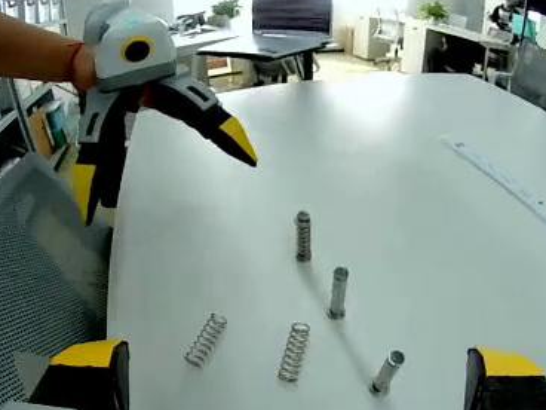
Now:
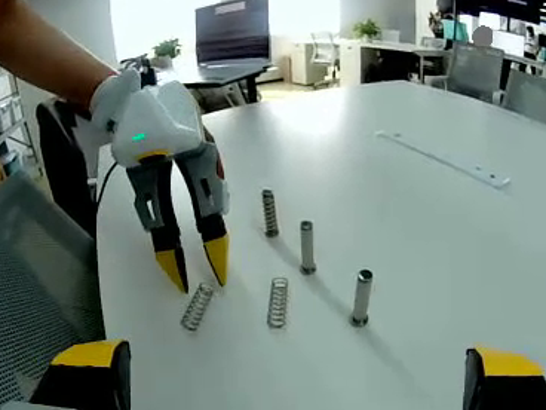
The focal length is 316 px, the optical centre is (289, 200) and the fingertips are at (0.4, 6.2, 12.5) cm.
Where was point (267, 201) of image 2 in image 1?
[302, 225]
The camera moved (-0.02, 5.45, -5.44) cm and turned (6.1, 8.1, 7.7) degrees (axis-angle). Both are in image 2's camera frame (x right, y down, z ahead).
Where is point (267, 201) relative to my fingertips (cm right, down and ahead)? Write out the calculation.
Match in image 1: (302, 225)
Lens distortion: small
Without the rotation = (302, 225) rotated by (-6.1, -8.1, -7.7) degrees = (263, 260)
Disparity in y = 260 - 201 = 59 px
Pixels from centre = 260 - 200 = 60 px
Depth = (focal length * move down - pixels from centre * move ahead) / disparity = (316 * 5.45 - 60 * (-5.44)) / 59 = (1722.2 - (-326.4)) / 59 = 2048.6 / 59 = 34.7 cm
Right of the camera = (x - centre x) * depth / focal length = (267 - 289) * 34.7 / 316 = -2.4 cm
Down from the camera = (y - centre y) * depth / focal length = (201 - 200) * 34.7 / 316 = 0.1 cm
Offset = (right, down, depth) - fingertips = (-2.4, 0.1, 34.7) - (0.4, 6.2, 12.5) = (-2.8, -6.1, 22.2) cm
Between the fingers? no
